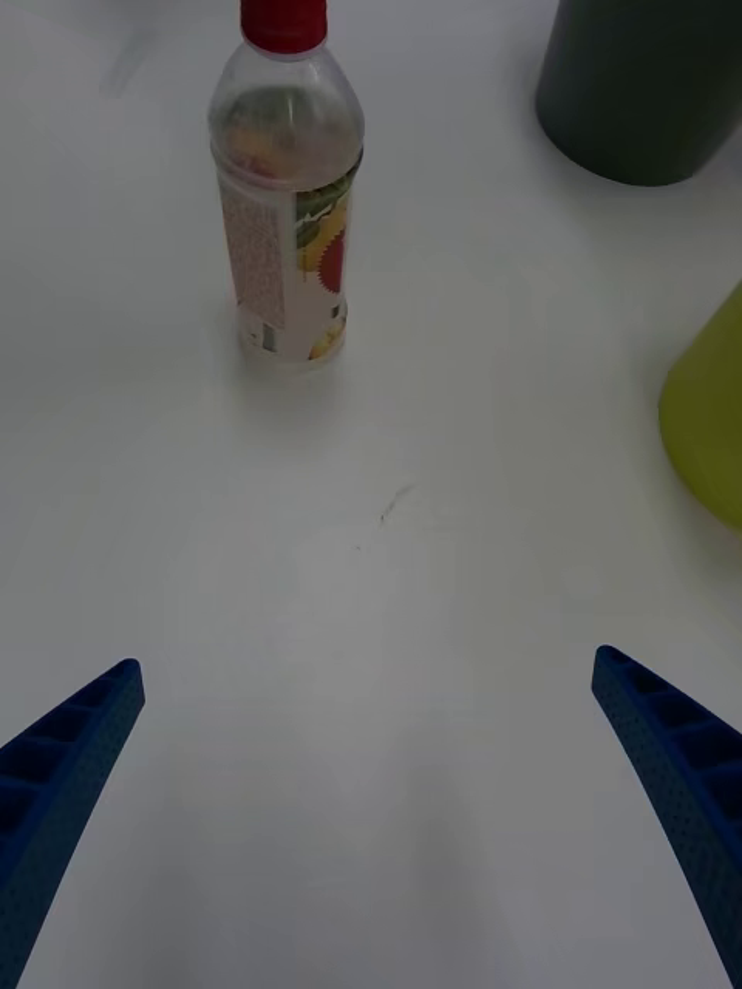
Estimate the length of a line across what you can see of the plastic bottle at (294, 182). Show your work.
Physical span ≈ 5.9 cm
Edges: (218, 182), (353, 182)
Span in pixels = 353 − 218 = 135 px
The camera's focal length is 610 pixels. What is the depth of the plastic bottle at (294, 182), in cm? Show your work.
Depth = focal length × physical span / span in pixels = 610 × 5.9 / 135 = 26.7 cm
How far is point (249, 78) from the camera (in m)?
0.230
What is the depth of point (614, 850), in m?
0.308
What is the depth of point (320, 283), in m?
0.315
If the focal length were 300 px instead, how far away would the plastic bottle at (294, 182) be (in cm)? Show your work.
Depth = focal length × physical span / span in pixels = 300 × 5.9 / 135 = 13.1 cm
